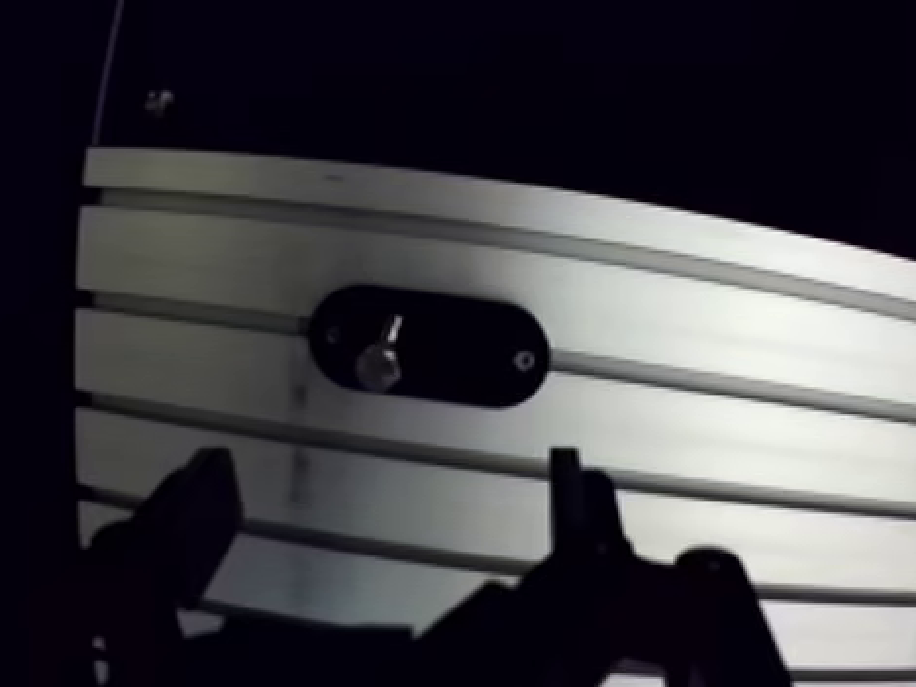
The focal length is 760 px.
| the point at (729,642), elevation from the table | 9 in |
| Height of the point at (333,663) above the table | 9 in |
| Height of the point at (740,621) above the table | 9 in |
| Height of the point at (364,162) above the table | 0 in |
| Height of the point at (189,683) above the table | 10 in |
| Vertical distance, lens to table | 13 in |
